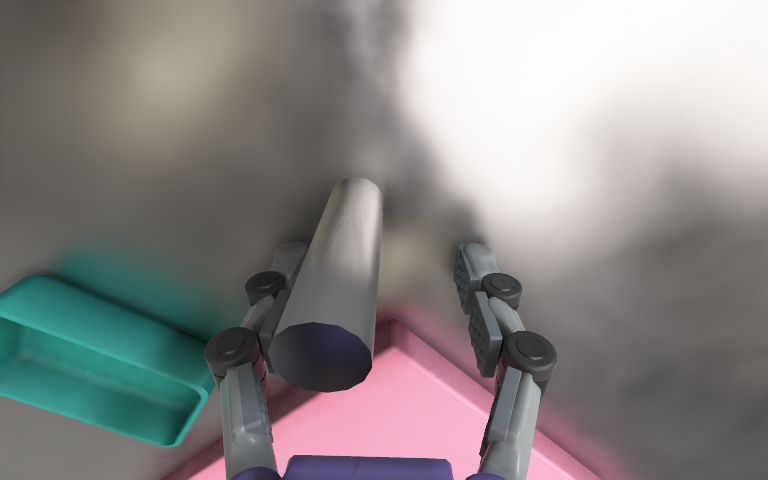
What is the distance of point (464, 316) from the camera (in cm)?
15.3

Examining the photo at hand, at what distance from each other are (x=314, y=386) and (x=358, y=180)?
0.070m

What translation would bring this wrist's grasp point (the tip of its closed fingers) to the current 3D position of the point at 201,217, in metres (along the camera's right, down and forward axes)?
(-0.069, -0.022, 0.001)

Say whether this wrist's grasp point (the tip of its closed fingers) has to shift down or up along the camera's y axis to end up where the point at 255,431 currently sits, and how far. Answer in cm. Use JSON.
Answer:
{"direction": "down", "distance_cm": 2.7}

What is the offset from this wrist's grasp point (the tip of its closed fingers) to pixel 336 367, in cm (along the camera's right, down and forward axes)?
(-0.9, 1.1, -6.3)

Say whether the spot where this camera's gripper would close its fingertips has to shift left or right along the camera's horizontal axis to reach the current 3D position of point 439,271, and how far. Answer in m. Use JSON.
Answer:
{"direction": "right", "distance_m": 0.023}

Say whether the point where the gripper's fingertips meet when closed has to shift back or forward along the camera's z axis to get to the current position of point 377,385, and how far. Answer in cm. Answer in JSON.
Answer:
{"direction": "forward", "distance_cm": 2.2}

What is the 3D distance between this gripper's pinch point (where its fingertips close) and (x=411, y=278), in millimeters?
17

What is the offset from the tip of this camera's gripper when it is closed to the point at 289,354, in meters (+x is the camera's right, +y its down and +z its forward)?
(-0.018, 0.008, -0.065)

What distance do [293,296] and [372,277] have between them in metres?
0.019

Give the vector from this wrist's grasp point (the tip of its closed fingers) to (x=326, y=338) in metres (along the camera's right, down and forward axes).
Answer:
(-0.010, 0.004, -0.067)

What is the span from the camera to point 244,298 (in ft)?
0.496

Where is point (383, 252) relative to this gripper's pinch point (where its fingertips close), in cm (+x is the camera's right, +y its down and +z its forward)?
(0.0, -0.9, 0.7)

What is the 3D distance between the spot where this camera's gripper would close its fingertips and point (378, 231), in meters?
0.034

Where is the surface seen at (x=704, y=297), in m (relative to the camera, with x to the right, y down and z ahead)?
(0.133, 0.024, 0.143)

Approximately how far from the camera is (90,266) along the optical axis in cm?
14.5

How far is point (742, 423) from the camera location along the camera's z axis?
0.187m

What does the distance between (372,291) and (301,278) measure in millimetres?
16

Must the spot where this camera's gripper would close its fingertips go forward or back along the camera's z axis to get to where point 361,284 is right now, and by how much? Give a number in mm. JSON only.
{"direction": "back", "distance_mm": 56}

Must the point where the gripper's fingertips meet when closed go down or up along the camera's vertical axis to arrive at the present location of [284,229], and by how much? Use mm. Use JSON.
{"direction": "up", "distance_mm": 18}
